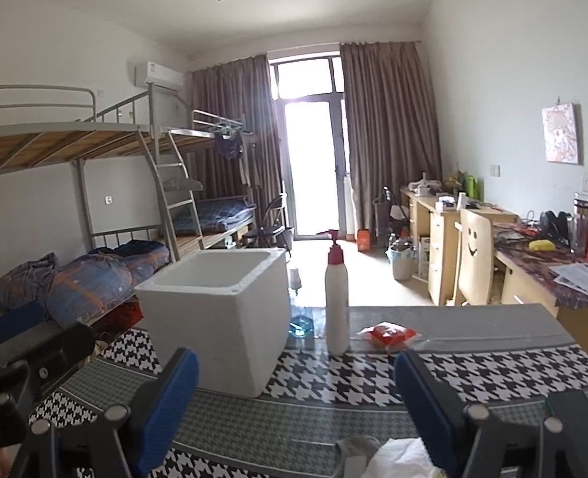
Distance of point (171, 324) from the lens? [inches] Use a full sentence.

Looking through the camera, point (171, 324) is about 13.9 inches away.

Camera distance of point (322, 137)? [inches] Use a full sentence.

The estimated depth of point (322, 137) from the camera is 151.9 inches.

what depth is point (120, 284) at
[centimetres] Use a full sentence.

Seen from the camera, point (120, 284) lies at a depth of 135.7 centimetres.

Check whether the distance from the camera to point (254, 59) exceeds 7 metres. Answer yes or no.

no

